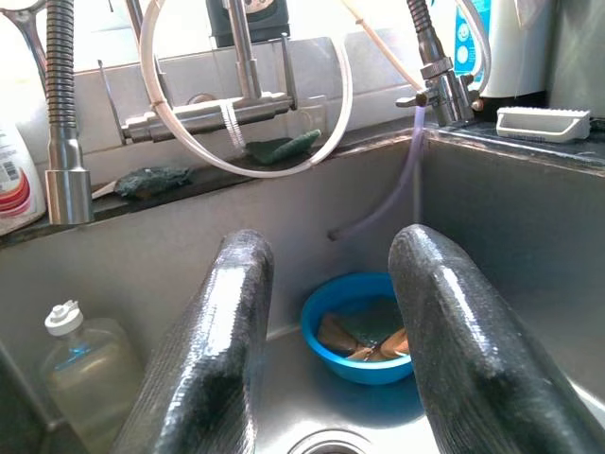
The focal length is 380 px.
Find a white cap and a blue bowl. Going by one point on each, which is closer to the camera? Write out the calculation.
White cap: pixel (66, 317), depth ≈ 32.4 cm
Blue bowl: pixel (335, 295), depth ≈ 48.1 cm
Compare the depths: 32.4 < 48.1
Closer: white cap
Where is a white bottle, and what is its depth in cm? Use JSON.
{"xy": [91, 371], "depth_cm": 33.7}
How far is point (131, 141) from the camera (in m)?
0.392
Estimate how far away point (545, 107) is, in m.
0.404
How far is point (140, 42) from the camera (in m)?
0.345
